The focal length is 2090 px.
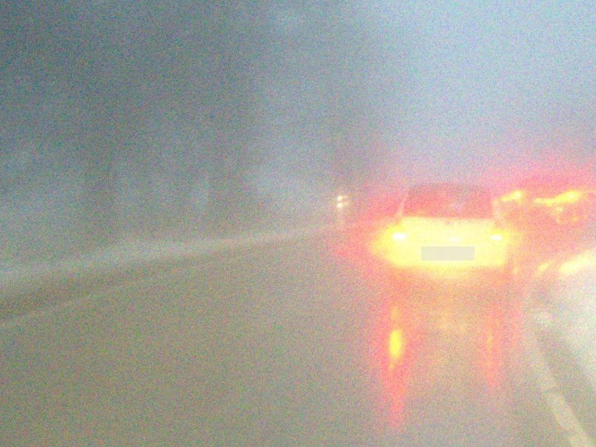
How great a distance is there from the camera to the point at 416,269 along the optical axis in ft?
85.7

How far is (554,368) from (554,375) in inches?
20.3

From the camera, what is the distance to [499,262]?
85.4ft

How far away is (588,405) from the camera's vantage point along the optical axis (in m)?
13.7

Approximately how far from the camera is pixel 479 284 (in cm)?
2598

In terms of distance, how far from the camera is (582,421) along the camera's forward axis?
1285 centimetres

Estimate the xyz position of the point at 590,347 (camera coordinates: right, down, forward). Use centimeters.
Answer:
(254, 107, 1818)

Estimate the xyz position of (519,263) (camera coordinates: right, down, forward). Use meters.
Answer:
(2.76, 0.50, 26.06)

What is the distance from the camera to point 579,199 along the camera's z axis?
4886 centimetres

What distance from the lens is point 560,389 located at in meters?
14.7

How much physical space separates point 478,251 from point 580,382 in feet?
35.4

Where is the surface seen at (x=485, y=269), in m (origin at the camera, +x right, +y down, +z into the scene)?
(2.33, 0.58, 26.05)

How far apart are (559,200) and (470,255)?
910 inches

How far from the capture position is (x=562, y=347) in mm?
18076

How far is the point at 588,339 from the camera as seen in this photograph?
1909 centimetres
